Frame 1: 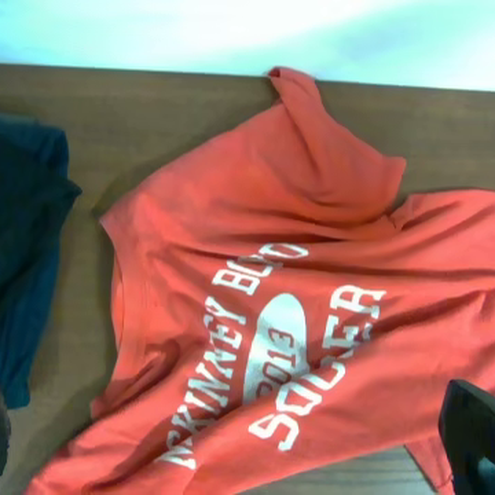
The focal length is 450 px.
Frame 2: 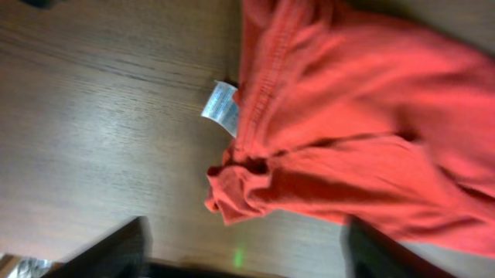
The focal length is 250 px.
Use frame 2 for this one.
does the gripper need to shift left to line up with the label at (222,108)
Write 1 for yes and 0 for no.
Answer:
1
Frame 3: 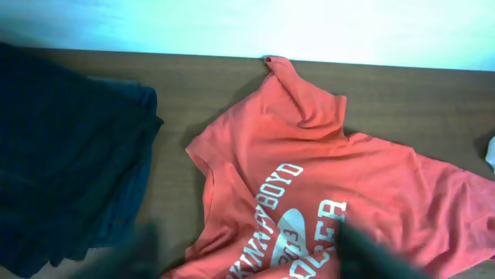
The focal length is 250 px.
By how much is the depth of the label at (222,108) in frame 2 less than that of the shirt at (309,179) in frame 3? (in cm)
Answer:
24.7
